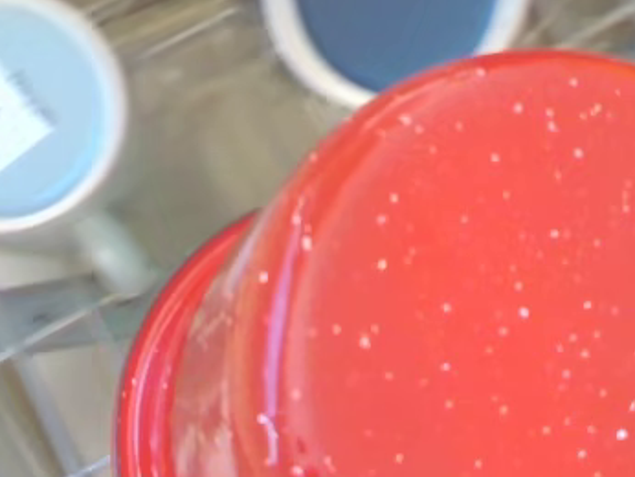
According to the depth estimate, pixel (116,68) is 35.8 cm from the camera.
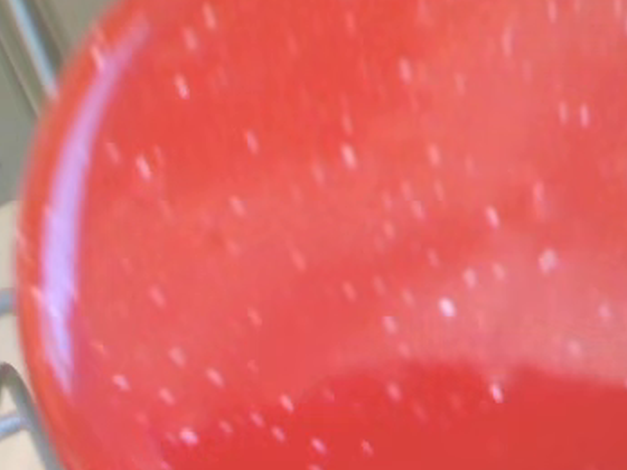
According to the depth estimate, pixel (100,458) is 10.0 cm from the camera.
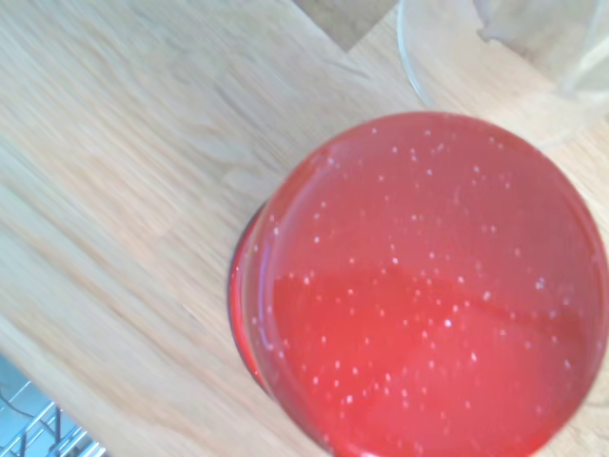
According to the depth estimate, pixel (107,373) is 17.9 cm from the camera.
